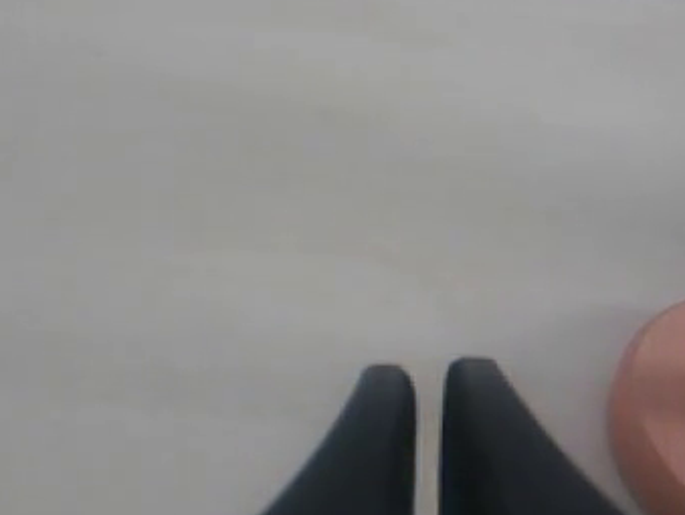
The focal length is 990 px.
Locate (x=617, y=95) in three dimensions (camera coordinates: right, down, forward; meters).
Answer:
(0.154, -0.090, 0.543)

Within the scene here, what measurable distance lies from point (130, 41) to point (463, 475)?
1.704ft

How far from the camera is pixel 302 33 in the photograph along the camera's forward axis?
591 millimetres

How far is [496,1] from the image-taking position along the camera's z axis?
638 mm

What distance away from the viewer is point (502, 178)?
474mm

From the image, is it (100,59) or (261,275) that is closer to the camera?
(261,275)

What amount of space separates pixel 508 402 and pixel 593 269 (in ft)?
1.08

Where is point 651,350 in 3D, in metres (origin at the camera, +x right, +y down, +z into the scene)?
(0.111, 0.033, 0.351)

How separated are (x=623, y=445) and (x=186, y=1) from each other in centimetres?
41.2

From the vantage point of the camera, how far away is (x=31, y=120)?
19.87 inches

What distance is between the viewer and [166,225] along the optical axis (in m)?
0.44

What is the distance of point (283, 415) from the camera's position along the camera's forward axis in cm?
35.3

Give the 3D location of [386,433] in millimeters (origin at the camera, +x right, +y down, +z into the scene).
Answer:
(4, 17, 98)

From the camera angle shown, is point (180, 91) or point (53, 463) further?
point (180, 91)

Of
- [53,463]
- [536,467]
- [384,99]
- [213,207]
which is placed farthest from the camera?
[384,99]

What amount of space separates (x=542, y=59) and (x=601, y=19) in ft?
0.25

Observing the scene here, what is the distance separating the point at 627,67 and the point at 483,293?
0.23m

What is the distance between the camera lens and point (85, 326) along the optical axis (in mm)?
388

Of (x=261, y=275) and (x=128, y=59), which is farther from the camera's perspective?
(x=128, y=59)

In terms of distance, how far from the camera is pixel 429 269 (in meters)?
0.42

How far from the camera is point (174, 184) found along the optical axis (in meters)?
0.46

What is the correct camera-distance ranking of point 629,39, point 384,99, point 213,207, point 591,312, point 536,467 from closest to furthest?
point 536,467, point 591,312, point 213,207, point 384,99, point 629,39
